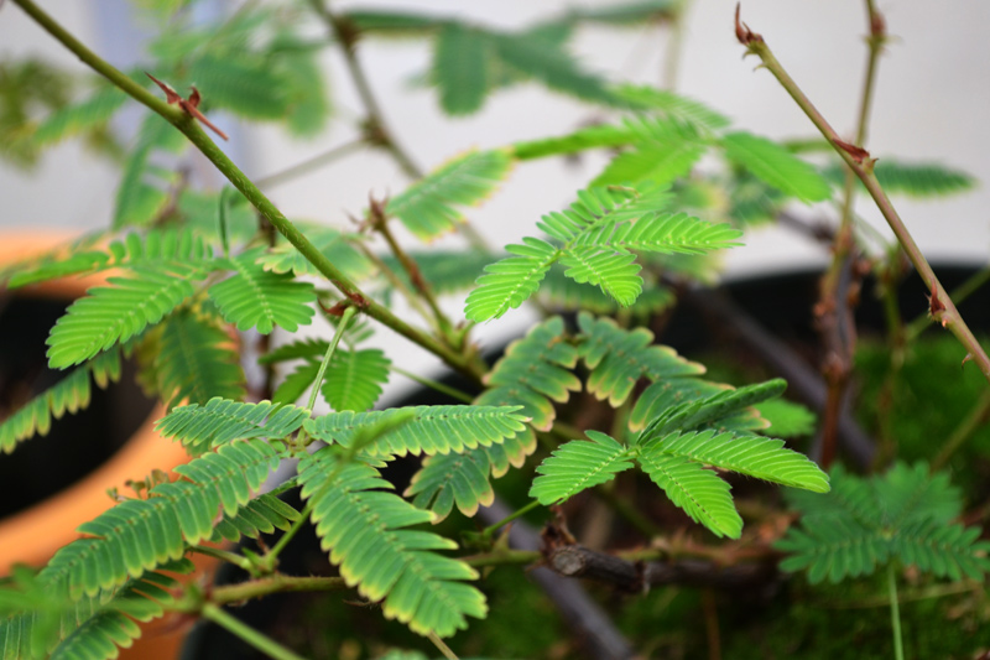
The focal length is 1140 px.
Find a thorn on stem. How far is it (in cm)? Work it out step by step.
Location: (187, 104)
Edges: (145, 72), (228, 138)
Span in pixels = sqrt((228 - 145)**2 + (138 - 72)**2) = 106 px
Real span ~ 2.0 cm
Depth = focal length * real span / span in pixels = 1140 * 2.0 / 106 = 21.5 cm
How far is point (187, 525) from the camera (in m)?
0.198
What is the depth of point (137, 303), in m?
0.234
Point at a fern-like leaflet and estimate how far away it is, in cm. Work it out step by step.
Location: (683, 460)
Edges: (537, 469), (814, 464)
Span in pixels = sqrt((814 - 537)**2 + (469 - 464)**2) = 277 px
Real span ~ 5.2 cm
Depth = focal length * real span / span in pixels = 1140 * 5.2 / 277 = 21.4 cm
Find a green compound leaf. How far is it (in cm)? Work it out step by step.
Location: (160, 520)
Edges: (51, 587), (274, 451)
Span in pixels = sqrt((274 - 51)**2 + (587 - 451)**2) = 261 px
Real span ~ 4.6 cm
Depth = focal length * real span / span in pixels = 1140 * 4.6 / 261 = 20.1 cm
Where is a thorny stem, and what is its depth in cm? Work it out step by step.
Location: (408, 266)
Edges: (370, 201), (452, 337)
Span in pixels = sqrt((452 - 370)**2 + (337 - 201)**2) = 159 px
Real span ~ 3.7 cm
Depth = focal length * real span / span in pixels = 1140 * 3.7 / 159 = 26.5 cm
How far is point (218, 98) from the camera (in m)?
0.347
